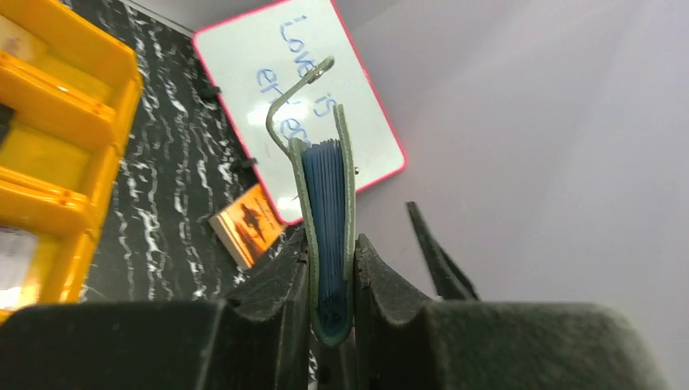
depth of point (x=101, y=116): 16.2 in
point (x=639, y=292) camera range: 21.3 in
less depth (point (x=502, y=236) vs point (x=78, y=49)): point (x=78, y=49)
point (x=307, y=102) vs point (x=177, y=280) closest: point (x=177, y=280)
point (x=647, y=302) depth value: 21.1 in
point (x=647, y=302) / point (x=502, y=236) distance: 8.9 in
